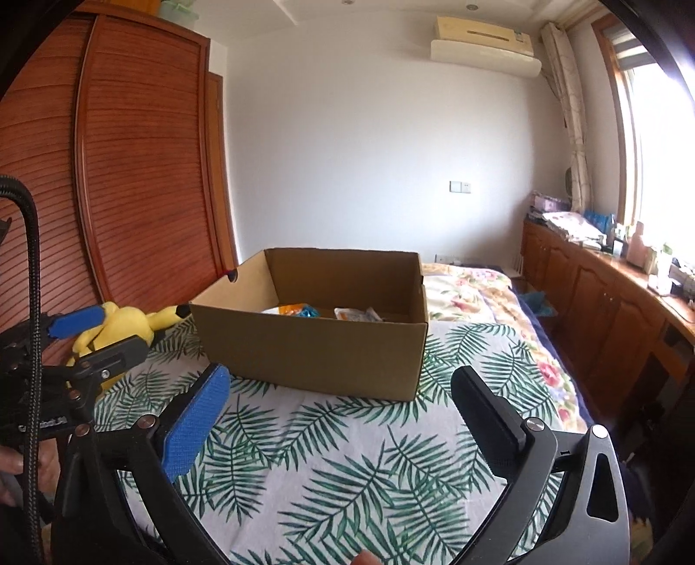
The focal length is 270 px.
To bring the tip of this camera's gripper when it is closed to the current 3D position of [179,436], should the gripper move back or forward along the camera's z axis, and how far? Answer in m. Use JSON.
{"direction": "back", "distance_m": 0.065}

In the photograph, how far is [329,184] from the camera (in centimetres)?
198.5

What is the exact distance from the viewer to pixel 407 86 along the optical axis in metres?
1.526

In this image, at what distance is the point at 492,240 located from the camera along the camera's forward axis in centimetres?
189.6

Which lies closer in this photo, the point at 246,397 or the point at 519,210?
the point at 246,397

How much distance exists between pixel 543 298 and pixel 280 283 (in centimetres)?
172.8

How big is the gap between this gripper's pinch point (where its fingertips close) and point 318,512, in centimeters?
18.1

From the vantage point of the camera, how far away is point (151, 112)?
69.0 cm

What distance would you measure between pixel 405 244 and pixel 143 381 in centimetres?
200.6

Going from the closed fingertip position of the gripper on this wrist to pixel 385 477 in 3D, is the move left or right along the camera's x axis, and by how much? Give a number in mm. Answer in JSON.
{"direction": "right", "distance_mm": 45}

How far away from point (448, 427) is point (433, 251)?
1.954 m

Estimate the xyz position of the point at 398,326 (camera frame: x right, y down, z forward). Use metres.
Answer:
(0.058, 0.038, 0.259)

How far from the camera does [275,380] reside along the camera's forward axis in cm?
34.2

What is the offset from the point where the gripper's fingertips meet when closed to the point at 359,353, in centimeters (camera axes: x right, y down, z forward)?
(2.1, 3.5, 15.5)

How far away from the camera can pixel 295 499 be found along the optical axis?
19.6cm

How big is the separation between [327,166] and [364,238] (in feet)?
2.138

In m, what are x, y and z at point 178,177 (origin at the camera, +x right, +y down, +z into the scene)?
(-0.704, -0.482, 0.942)

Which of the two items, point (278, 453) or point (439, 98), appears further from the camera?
point (439, 98)

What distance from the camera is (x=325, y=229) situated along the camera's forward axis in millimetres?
2155

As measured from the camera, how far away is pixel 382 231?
2071 mm

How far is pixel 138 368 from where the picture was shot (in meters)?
0.359

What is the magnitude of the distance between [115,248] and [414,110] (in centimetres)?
199.8

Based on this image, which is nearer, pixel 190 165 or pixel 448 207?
pixel 190 165

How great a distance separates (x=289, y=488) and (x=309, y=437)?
0.227ft

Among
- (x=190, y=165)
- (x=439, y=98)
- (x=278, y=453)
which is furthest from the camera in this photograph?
(x=439, y=98)

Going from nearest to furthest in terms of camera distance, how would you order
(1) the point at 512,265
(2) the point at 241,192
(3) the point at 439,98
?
1. (3) the point at 439,98
2. (1) the point at 512,265
3. (2) the point at 241,192

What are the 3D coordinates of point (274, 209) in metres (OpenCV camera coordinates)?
(-0.553, -0.663, 2.156)
